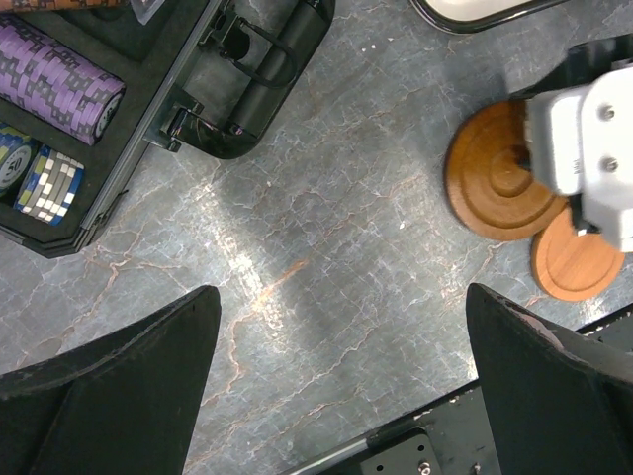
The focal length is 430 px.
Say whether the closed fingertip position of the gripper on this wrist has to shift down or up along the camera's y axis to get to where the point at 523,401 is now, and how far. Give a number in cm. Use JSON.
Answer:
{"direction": "down", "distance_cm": 2.0}

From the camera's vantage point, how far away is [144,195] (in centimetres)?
30.4

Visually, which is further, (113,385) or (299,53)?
(299,53)

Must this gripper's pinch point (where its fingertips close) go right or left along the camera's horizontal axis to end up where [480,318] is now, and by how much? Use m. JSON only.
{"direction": "right", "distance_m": 0.042}

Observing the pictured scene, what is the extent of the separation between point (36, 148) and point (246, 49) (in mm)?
136

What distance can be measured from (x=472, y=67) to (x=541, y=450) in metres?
0.291

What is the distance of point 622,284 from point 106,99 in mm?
430

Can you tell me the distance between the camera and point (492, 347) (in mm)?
118

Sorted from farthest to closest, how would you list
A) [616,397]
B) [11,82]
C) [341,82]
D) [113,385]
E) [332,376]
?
[332,376] → [341,82] → [11,82] → [113,385] → [616,397]

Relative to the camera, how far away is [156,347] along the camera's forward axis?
101mm

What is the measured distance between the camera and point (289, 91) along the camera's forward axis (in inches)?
11.33

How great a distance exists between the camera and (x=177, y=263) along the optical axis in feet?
1.041

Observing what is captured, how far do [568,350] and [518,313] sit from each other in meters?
0.024

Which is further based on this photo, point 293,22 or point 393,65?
point 393,65

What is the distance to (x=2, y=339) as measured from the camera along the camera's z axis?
314 millimetres

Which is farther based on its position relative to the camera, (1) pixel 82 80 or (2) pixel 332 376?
(2) pixel 332 376

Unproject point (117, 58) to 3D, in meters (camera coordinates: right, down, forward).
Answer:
(-0.107, -0.096, 0.236)

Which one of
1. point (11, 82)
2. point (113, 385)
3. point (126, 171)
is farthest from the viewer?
point (126, 171)

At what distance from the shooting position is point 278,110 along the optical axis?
0.955ft

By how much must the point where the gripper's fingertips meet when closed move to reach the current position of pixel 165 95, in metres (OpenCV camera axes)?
(-0.092, -0.098, 0.095)

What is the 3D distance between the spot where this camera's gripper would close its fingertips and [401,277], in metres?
0.202

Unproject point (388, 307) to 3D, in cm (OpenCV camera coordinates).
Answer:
(5.9, 5.7, 34.6)

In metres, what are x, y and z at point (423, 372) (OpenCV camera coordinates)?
(0.093, 0.117, 0.364)

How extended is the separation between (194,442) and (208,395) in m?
0.044

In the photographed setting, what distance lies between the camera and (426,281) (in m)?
0.345

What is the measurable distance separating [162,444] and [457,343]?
306 millimetres

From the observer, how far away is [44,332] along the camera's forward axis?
31.7 centimetres
